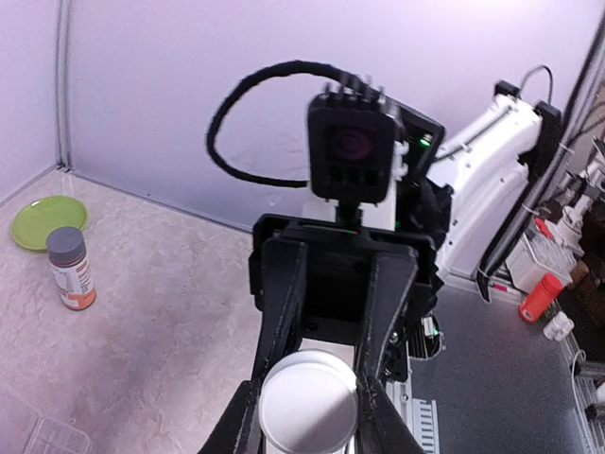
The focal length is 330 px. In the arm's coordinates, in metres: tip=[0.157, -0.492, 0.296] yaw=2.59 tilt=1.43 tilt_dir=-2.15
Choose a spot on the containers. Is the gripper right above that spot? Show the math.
Containers: pixel (56, 441)
Spot straight below the gripper: (307, 392)
Offset right in the picture ≈ -0.211 m
Offset up in the picture ≈ 0.018 m, after correcting for the viewing angle (in raw pixels, the point is below the landing spot)
Picture right, in the arm's axes = (cos(yaw), sin(yaw)) = (cos(2.59), sin(2.59)) = (-0.852, 0.524)
Picture up, in the arm's axes = (-sin(yaw), cos(yaw)) = (-0.524, -0.852)
Move = offset right · picture right + offset up · picture up = -0.211 · (-0.852, 0.524) + 0.018 · (-0.524, -0.852) = (0.170, -0.126) m
Target = tip + move = (0.157, -0.492) + (0.170, -0.126) = (0.327, -0.618) m
Length of the move = √(0.170² + (-0.126)²) = 0.212 m
Lined up (within 0.02 m)? 0.212 ≥ 0.02, so no
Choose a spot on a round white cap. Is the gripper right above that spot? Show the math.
Round white cap: pixel (309, 406)
Spot straight below the gripper: (307, 392)
Offset right in the picture ≈ -0.002 m
Offset up in the picture ≈ -0.010 m
Picture right, in the arm's axes = (cos(yaw), sin(yaw)) = (cos(2.59), sin(2.59)) = (-0.852, 0.524)
Picture up, in the arm's axes = (-sin(yaw), cos(yaw)) = (-0.524, -0.852)
Move = offset right · picture right + offset up · picture up = -0.002 · (-0.852, 0.524) + (-0.010) · (-0.524, -0.852) = (0.007, 0.007) m
Target = tip + move = (0.157, -0.492) + (0.007, 0.007) = (0.164, -0.485) m
Length of the move = √(0.007² + 0.007²) = 0.010 m
Lined up (within 0.02 m)? 0.010 < 0.02, so yes
